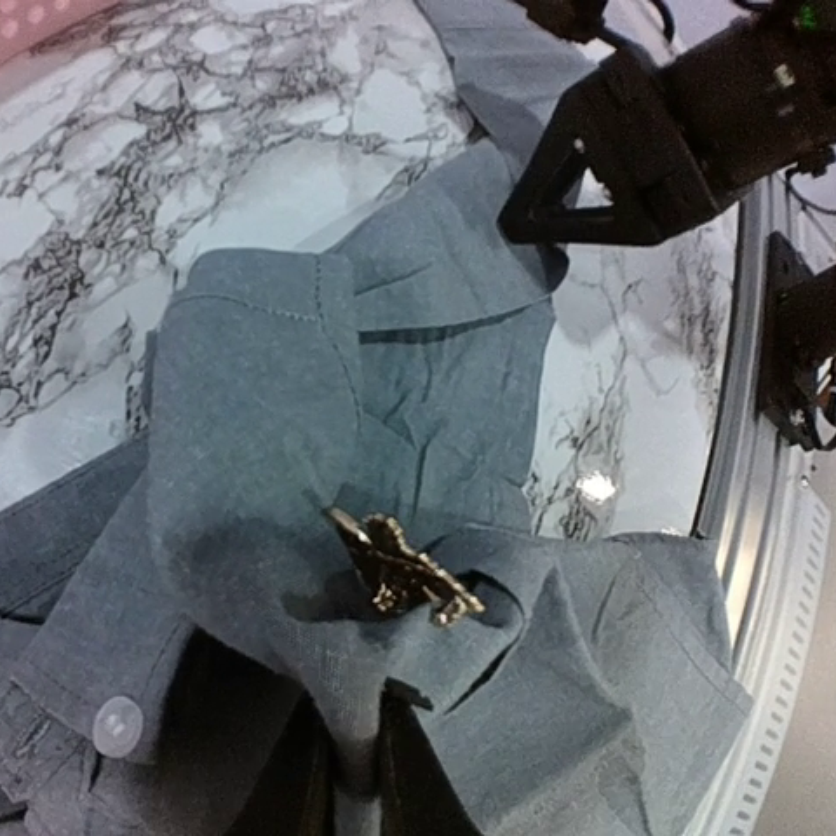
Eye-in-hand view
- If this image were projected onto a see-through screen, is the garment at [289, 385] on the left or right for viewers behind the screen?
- Right.
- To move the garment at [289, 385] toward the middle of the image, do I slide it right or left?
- Right.
